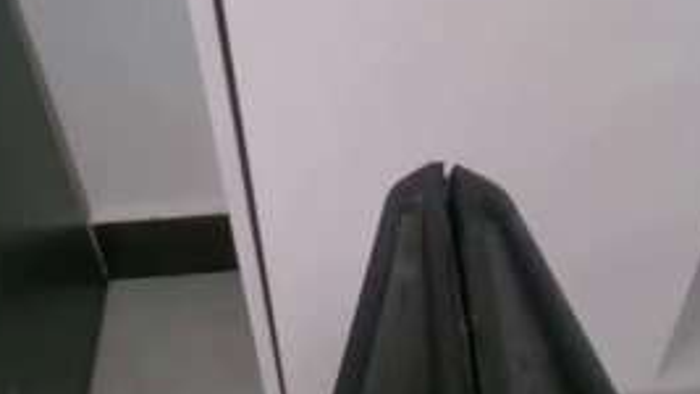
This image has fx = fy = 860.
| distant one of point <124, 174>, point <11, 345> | point <124, 174> |
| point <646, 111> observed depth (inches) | 13.2 |
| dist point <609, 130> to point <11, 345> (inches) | 13.7 |
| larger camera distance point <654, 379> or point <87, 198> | point <87, 198> |
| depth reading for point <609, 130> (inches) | 13.4 |
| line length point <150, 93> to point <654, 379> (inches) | 14.6 |
